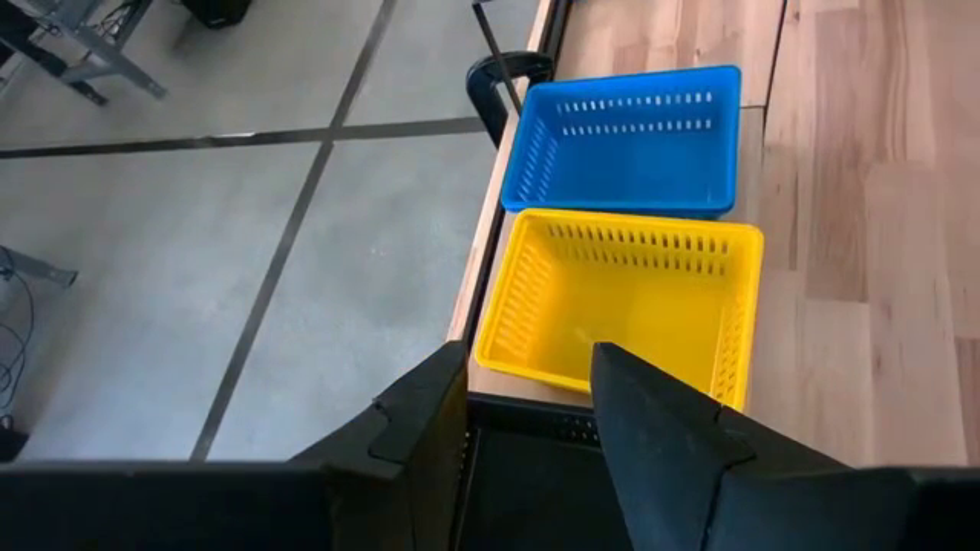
<question>L/R offset to the yellow basket @ [637, 282] from the tips?
A: 9.4 cm left B: 9.4 cm right</question>
<answer>B</answer>
<question>How far to go forward till I'm level with the blue basket @ [628, 138]?
A: 46.1 cm B: 64.7 cm C: 90.8 cm D: 32.8 cm</question>
<answer>D</answer>
<question>So is the blue basket @ [628, 138] left of the fingers, or right of them?
A: left B: right</question>
<answer>B</answer>
